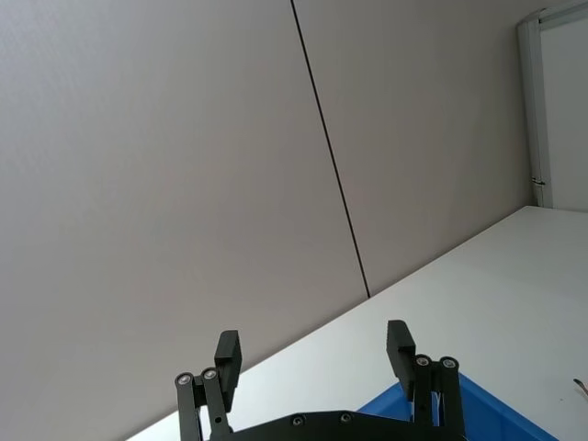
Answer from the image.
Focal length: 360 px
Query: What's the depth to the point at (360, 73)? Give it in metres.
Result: 0.546
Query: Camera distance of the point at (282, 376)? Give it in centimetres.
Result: 49.4
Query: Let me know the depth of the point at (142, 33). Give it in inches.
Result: 16.3
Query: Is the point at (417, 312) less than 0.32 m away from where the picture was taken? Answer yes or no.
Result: no
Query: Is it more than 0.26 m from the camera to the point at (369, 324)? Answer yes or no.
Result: yes
